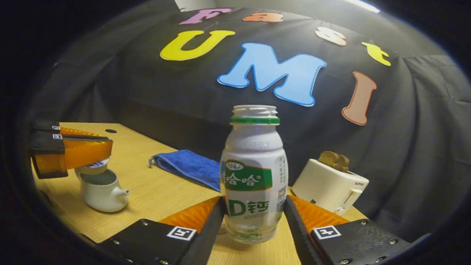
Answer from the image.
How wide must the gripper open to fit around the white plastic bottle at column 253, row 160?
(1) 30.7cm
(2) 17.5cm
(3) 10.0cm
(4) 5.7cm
(4)
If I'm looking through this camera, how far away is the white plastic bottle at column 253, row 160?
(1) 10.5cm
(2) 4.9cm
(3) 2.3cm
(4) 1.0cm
(1)
